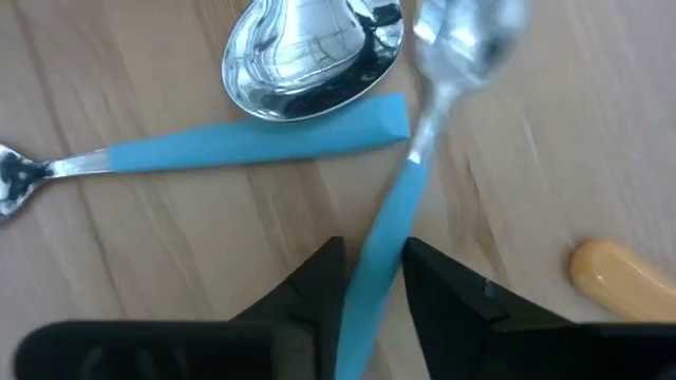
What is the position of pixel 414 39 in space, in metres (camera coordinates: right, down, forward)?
(0.020, -0.041, 0.092)

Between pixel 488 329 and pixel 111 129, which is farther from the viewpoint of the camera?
pixel 111 129

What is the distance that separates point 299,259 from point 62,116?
0.224 feet

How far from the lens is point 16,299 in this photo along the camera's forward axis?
0.086 m

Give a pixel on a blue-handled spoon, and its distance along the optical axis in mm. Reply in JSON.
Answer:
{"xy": [396, 228], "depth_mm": 92}

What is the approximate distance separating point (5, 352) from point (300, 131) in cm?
9.5

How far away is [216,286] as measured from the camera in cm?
9.0

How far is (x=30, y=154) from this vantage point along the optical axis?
8.3 cm

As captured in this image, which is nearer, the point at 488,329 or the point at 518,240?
the point at 488,329

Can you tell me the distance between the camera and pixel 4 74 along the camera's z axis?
8.2cm

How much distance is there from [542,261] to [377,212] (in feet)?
0.174

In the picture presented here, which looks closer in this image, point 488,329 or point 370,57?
point 488,329

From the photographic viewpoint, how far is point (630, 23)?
9.9 cm

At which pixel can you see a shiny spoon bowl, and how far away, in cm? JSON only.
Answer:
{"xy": [312, 53], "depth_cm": 8.7}

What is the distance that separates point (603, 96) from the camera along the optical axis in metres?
0.100

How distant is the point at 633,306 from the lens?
98mm

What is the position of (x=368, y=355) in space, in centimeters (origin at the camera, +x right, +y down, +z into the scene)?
(0.8, 4.5, 9.5)

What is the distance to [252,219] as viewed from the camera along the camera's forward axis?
89 millimetres

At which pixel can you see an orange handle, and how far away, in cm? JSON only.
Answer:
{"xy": [624, 277], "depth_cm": 9.6}

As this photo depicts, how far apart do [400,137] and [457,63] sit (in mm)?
26
